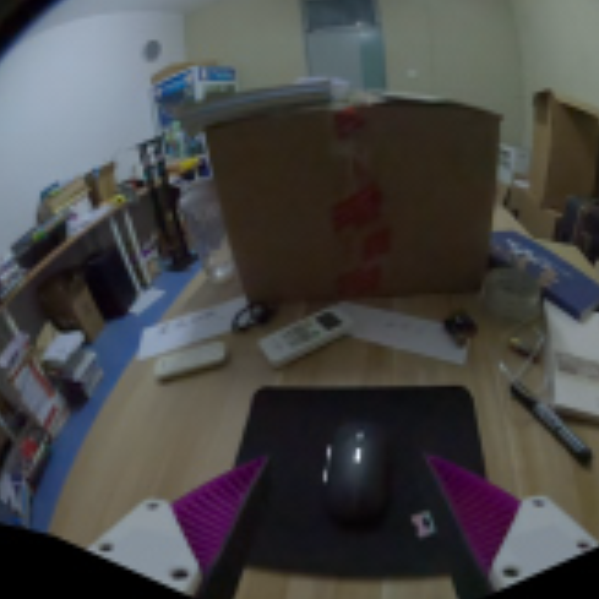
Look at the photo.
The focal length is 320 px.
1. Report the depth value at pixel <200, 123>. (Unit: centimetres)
Approx. 40.4 cm
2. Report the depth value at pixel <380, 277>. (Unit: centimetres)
Approx. 49.6 cm
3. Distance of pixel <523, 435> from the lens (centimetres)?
Approx. 26.4 cm
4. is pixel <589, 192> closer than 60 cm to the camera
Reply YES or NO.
NO
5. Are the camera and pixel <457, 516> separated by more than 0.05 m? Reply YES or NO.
YES
